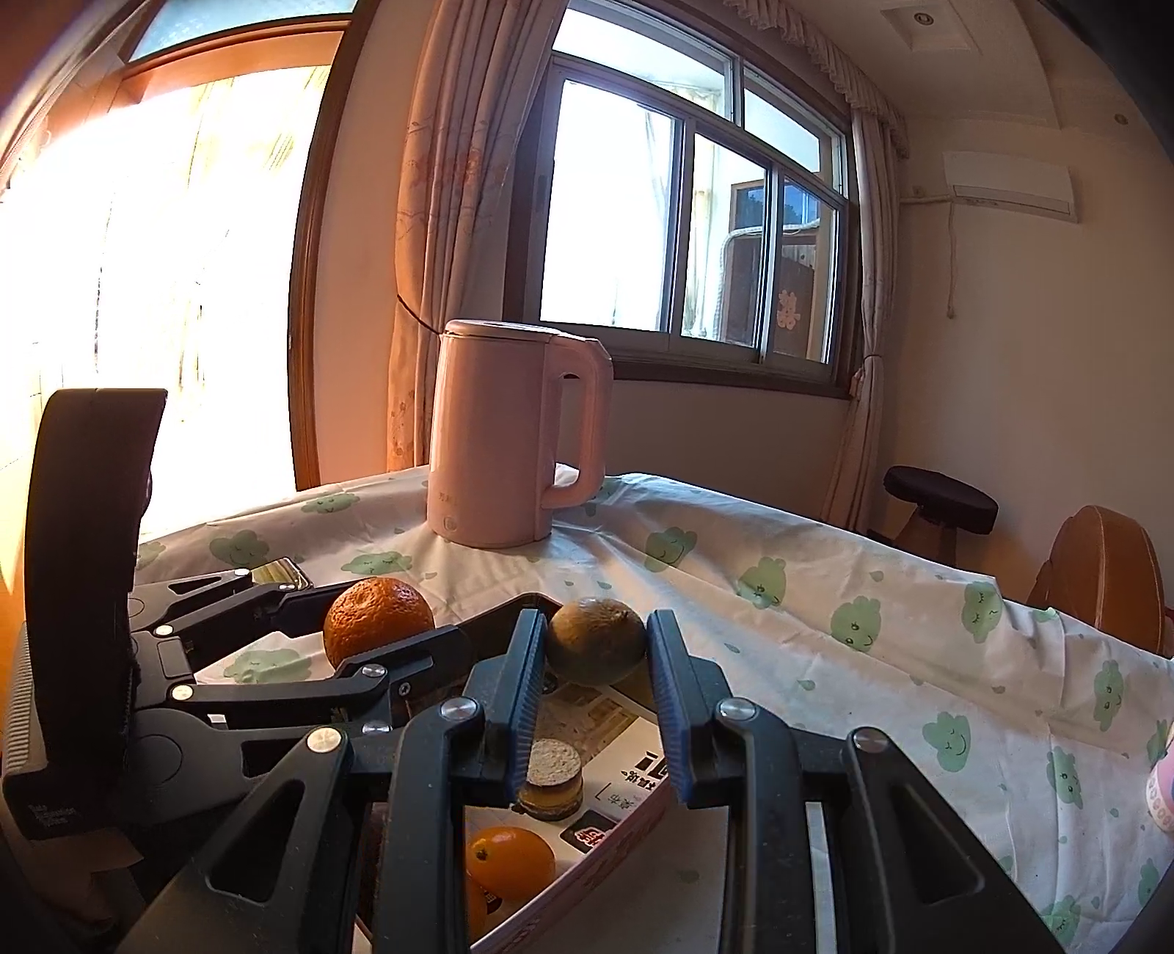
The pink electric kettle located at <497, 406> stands 20 cm high.
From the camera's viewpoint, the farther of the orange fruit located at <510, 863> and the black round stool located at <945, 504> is the black round stool.
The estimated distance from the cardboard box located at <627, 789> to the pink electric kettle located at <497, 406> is 32 cm.
